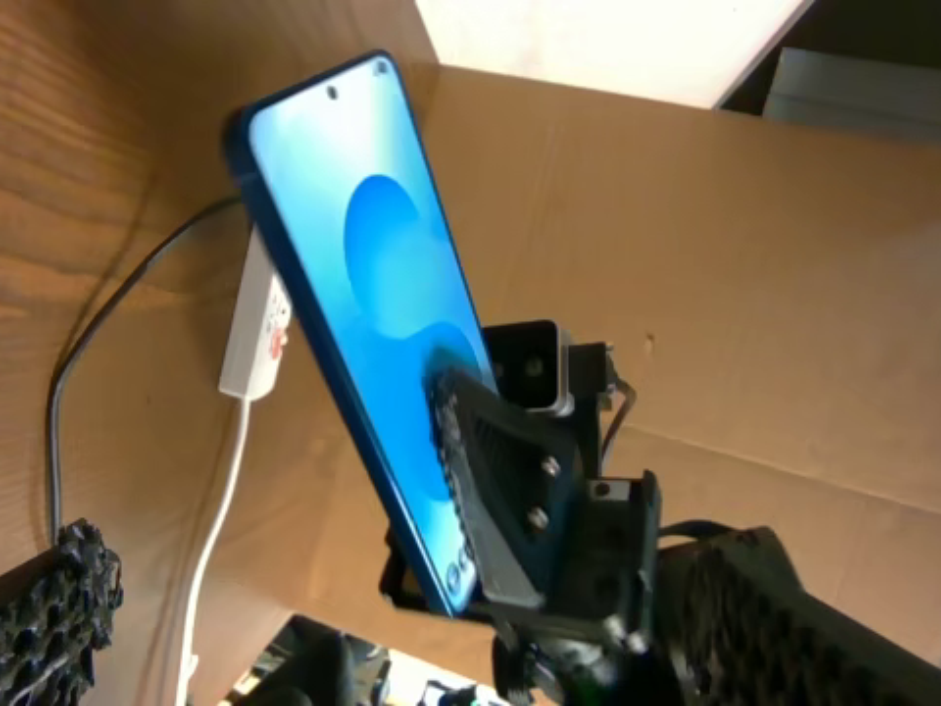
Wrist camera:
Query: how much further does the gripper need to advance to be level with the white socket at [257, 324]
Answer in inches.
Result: 14.1 inches or so.
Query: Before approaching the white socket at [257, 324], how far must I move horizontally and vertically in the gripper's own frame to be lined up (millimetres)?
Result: It's 106 millimetres left and 115 millimetres down.
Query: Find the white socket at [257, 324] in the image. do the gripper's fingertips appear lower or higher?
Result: In the image, the gripper's fingertips appear lower than the white socket at [257, 324].
